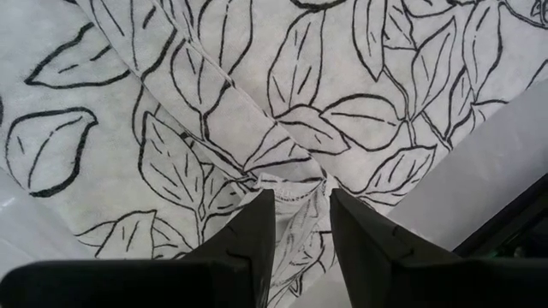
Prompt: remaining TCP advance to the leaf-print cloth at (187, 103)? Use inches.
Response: 1.1 inches

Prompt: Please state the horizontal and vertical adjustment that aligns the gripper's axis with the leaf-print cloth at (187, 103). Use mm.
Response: Left: 50 millimeters; up: 34 millimeters

